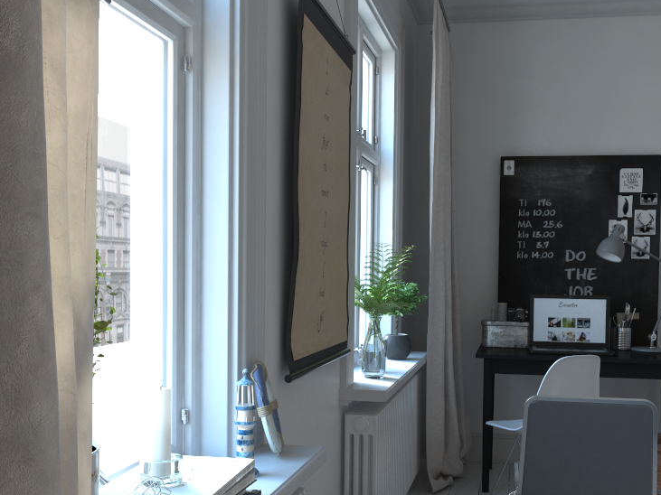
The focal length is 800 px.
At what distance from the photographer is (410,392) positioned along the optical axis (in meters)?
3.89

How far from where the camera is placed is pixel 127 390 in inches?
65.2

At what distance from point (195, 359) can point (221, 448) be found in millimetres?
218

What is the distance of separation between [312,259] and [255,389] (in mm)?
669

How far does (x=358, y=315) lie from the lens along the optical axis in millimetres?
3730

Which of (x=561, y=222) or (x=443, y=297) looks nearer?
(x=443, y=297)

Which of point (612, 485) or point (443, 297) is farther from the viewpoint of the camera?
point (443, 297)

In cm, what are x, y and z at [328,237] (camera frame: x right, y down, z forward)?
(-1, -3, 266)

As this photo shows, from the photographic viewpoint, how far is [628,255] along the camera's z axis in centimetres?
474

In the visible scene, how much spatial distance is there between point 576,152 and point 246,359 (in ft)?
11.6

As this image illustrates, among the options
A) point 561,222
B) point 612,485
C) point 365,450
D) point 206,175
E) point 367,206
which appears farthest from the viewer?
point 561,222

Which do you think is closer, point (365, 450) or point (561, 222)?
point (365, 450)

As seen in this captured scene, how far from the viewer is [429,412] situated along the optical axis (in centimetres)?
422

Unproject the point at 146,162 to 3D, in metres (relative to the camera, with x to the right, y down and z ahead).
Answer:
(-0.39, -0.18, 1.75)

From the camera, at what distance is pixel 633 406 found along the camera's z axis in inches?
98.6

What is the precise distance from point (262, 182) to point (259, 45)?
33 cm

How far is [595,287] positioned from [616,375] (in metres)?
0.80

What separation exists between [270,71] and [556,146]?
10.3ft

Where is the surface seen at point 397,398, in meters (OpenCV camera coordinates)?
(0.30, 0.67, 3.50)

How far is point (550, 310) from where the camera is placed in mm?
4517

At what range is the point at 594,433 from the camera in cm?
255

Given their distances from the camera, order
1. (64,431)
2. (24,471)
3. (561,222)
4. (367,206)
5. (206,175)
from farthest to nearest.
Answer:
(561,222) > (367,206) > (206,175) > (64,431) > (24,471)

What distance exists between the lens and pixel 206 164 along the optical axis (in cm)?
190
